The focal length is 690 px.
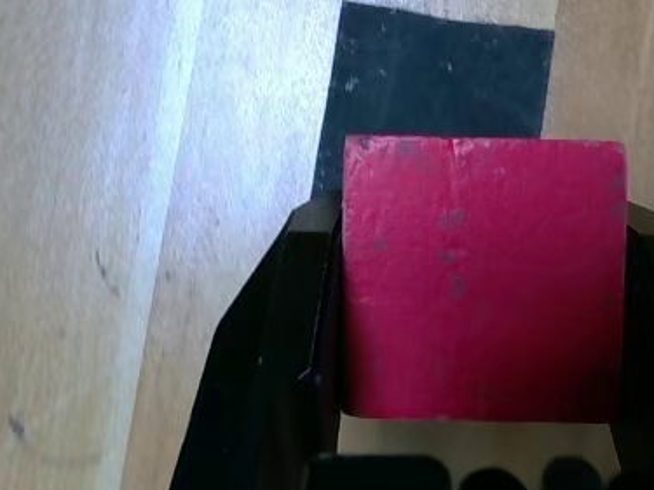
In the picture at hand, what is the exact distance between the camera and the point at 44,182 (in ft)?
0.540

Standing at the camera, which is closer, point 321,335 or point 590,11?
point 321,335

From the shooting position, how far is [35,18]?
164mm

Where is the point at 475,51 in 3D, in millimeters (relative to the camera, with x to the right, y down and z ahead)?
(34, -45, 153)

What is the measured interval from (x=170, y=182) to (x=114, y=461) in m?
0.064

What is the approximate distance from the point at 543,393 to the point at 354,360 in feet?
0.096

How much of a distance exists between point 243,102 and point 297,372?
0.297 ft

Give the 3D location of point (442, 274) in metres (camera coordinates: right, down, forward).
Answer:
(0.017, 0.004, 0.103)

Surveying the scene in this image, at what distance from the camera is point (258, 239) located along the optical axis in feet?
0.526

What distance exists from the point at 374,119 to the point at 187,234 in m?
0.050

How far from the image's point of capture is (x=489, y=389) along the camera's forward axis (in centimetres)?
10.5

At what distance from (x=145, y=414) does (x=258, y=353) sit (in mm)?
86

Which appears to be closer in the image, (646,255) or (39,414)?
(646,255)

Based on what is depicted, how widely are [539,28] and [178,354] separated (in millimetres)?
111

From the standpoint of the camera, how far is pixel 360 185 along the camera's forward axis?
10.3 cm

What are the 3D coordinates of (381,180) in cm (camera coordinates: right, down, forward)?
(0.8, -1.0, 10.2)

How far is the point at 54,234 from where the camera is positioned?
0.541 ft

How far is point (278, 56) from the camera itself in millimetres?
158

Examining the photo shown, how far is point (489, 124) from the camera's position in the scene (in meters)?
0.153

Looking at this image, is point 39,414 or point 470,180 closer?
point 470,180

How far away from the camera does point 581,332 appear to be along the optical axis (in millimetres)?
101
